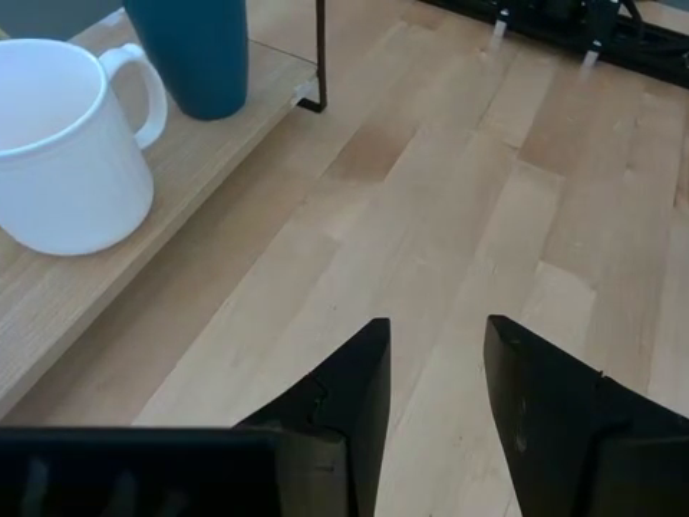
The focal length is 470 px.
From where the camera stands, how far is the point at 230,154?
1.142 feet

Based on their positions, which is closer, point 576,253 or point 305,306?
point 305,306

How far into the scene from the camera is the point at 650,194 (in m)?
0.401

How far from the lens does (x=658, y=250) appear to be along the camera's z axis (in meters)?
0.364

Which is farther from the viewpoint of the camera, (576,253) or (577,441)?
(576,253)

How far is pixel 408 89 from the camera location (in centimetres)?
47.4

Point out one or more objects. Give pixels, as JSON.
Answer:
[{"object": "white mug", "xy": [30, 137]}]

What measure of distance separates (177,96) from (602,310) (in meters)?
0.349

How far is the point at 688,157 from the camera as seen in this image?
43.2 centimetres

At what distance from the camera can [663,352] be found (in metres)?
0.311

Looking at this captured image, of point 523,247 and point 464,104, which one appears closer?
point 523,247

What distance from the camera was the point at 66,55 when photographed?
0.840 ft

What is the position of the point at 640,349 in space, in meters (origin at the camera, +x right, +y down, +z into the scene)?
(0.212, 0.065, 0.312)

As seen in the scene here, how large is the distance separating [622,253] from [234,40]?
0.333m

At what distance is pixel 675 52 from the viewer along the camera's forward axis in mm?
496

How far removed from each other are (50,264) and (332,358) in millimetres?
270

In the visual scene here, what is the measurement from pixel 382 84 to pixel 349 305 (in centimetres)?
26.2

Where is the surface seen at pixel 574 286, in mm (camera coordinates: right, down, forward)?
(177, 22, 342)
